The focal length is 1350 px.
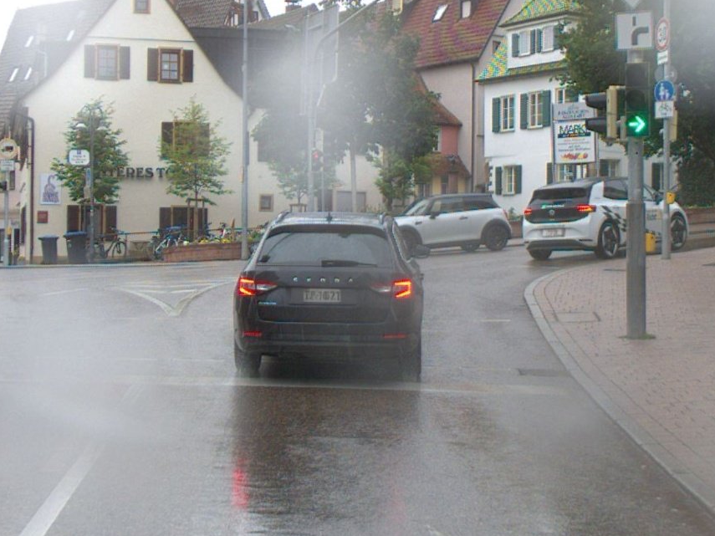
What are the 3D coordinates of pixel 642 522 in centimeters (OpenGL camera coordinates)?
(155, -131, -743)

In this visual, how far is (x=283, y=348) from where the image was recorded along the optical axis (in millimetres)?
11662

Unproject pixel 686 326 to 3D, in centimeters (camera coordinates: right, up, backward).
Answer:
(388, -66, -1606)

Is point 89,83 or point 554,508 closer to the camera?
point 554,508

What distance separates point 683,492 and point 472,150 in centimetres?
6871

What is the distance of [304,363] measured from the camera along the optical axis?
465 inches

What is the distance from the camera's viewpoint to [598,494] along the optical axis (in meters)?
7.95

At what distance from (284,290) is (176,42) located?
44.1 m

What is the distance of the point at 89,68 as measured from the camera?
176 ft

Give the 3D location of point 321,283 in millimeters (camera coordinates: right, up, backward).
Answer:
(-312, -120, -11631)

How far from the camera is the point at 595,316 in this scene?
17906 millimetres

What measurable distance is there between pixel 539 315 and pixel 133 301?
6.34 m

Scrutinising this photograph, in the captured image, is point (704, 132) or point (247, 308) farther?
point (704, 132)

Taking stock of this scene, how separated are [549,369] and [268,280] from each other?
3578mm

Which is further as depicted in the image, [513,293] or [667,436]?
[513,293]

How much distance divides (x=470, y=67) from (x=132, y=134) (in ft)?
91.8

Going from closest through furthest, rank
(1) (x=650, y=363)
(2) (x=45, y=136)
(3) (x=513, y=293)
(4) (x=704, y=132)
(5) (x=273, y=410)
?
1. (5) (x=273, y=410)
2. (1) (x=650, y=363)
3. (3) (x=513, y=293)
4. (4) (x=704, y=132)
5. (2) (x=45, y=136)

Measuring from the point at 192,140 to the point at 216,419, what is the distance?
138 ft

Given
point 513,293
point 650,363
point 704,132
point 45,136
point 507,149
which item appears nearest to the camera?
point 650,363

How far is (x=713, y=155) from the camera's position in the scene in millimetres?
48286

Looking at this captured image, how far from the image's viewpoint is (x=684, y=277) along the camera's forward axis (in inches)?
862

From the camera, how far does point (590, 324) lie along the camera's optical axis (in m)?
17.0

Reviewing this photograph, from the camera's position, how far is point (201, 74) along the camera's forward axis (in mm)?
54621
